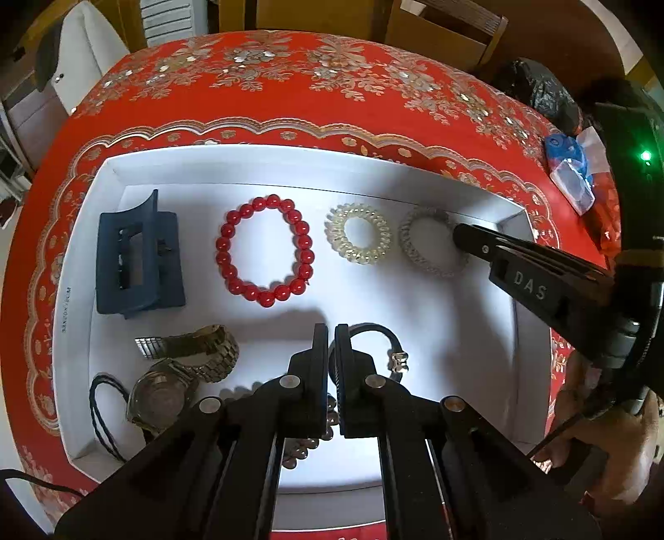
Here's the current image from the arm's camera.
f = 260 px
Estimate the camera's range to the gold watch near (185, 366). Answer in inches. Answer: 4.1 inches.
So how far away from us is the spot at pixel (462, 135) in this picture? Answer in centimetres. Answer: 23.5 centimetres.
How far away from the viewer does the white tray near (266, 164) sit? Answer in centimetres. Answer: 14.6 centimetres.
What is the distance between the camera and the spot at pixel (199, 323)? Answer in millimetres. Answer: 131 millimetres.
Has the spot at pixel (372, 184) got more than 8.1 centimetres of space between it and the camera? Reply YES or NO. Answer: YES.
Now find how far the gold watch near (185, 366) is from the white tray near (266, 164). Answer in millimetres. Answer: 124 millimetres.
